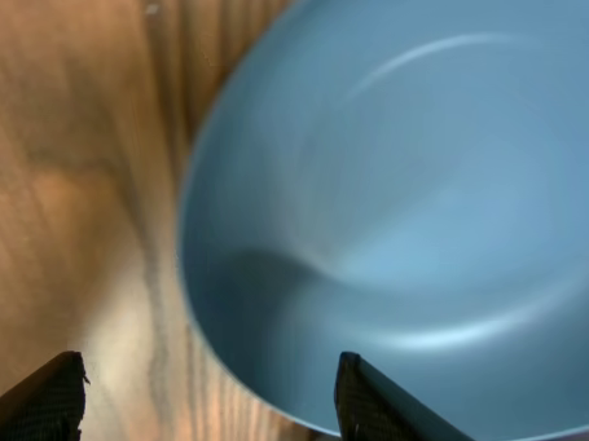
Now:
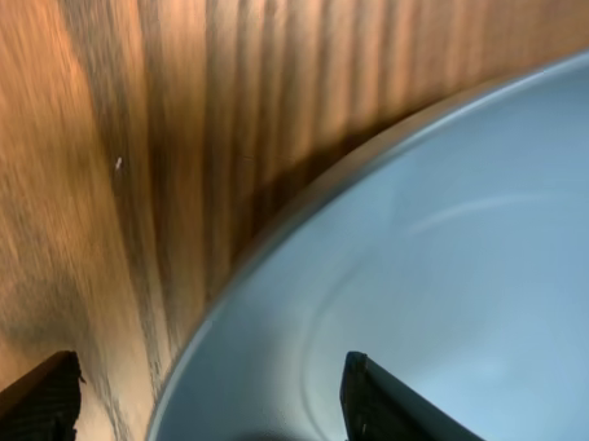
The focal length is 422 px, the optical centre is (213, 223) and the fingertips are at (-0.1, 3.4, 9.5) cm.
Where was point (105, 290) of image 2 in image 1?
[138, 125]
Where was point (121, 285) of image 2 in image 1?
[151, 121]
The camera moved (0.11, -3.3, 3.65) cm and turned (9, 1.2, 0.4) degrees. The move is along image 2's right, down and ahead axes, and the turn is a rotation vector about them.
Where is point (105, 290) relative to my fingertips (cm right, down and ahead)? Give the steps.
Same point in image 1: (138, 125)
Lens distortion: small
Without the rotation = (138, 125) rotated by (-9, -1.2, -0.4) degrees = (130, 193)
Parallax in y = 193 - 290 = -97 px
Pixels from centre = 193 - 223 = -30 px
Depth = (focal length × move down - pixels from centre × move ahead) / parallax = (422 × (-3.3) - (-30) × 3.65) / (-97) = (-1392.6 - (-109.5)) / (-97) = -1283.1 / (-97) = 13.2 cm
Right of the camera = (x - centre x) × depth / focal length = (105 - 213) × 13.2 / 422 = -3.4 cm
Down from the camera = (y - centre y) × depth / focal length = (290 - 223) × 13.2 / 422 = 2.1 cm
Offset = (right, down, depth) - fingertips = (-3.4, 2.1, 13.2) - (-0.1, 3.4, 9.5) = (-3.3, -1.3, 3.7) cm
Between the fingers? no
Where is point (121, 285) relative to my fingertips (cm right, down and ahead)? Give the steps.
Same point in image 1: (151, 121)
Lens distortion: small
Without the rotation = (151, 121) rotated by (-9, -1.2, -0.4) degrees = (143, 189)
Parallax in y = 189 - 285 = -96 px
Pixels from centre = 189 - 223 = -34 px
Depth = (focal length × move down - pixels from centre × move ahead) / parallax = (422 × (-3.3) - (-34) × 3.65) / (-96) = (-1392.6 - (-124.1)) / (-96) = -1268.5 / (-96) = 13.2 cm
Right of the camera = (x - centre x) × depth / focal length = (121 - 213) × 13.2 / 422 = -2.9 cm
Down from the camera = (y - centre y) × depth / focal length = (285 - 223) × 13.2 / 422 = 1.9 cm
Offset = (right, down, depth) - fingertips = (-2.9, 1.9, 13.2) - (-0.1, 3.4, 9.5) = (-2.8, -1.5, 3.7) cm
Between the fingers? no
